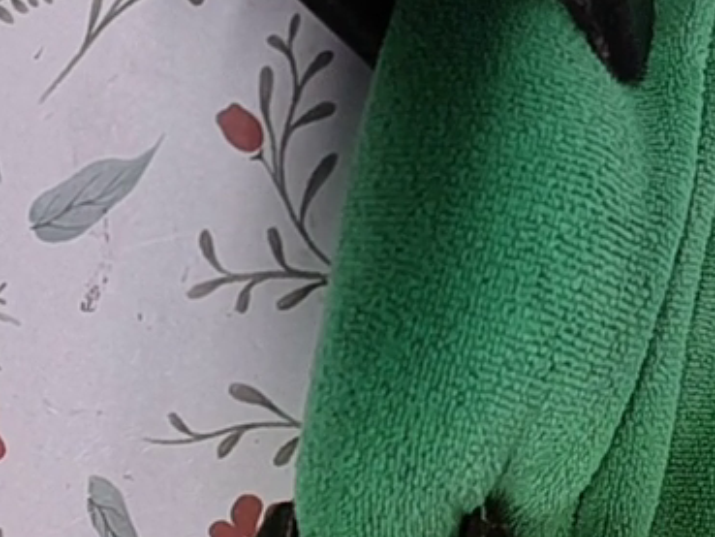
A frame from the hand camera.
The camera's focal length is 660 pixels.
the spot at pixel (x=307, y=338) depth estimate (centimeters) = 12
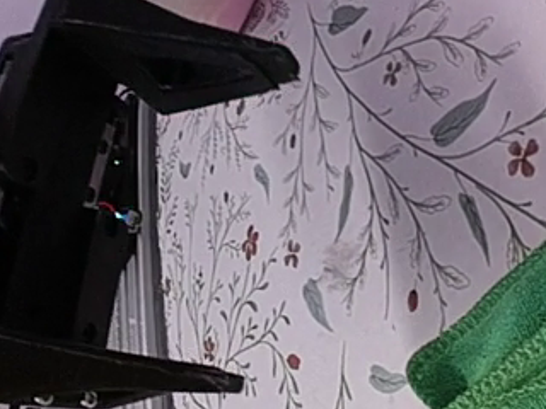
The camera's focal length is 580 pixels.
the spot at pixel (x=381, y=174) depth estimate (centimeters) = 24
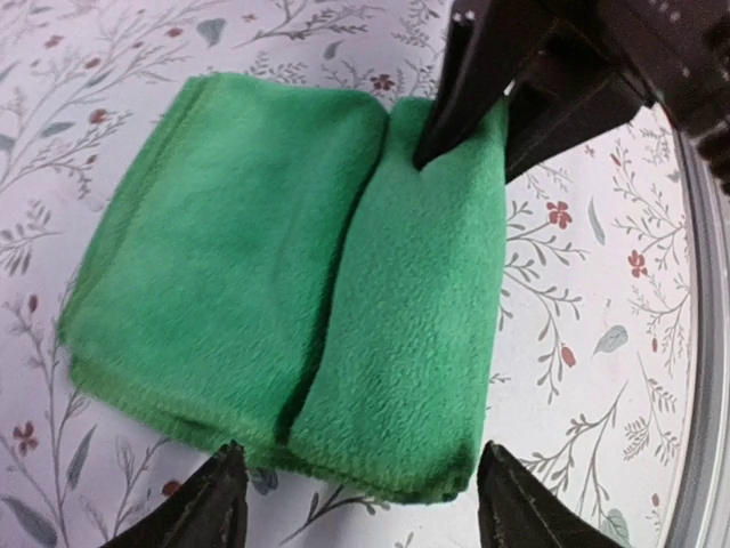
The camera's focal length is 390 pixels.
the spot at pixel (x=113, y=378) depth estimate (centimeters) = 11
